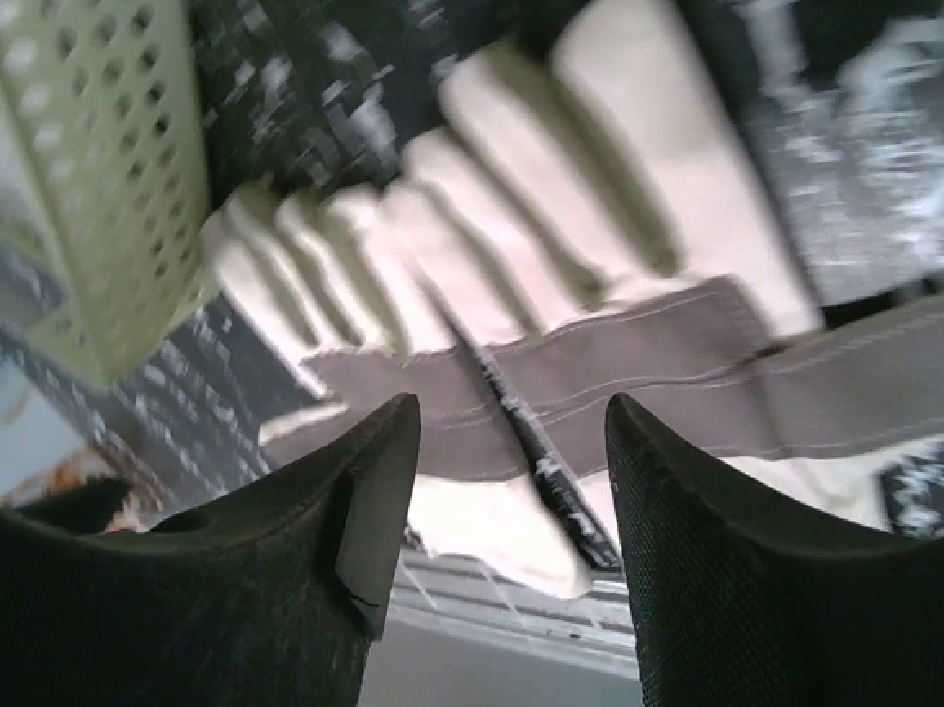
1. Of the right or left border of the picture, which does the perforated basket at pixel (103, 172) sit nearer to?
left
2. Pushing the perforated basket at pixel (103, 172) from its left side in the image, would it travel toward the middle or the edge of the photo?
the middle
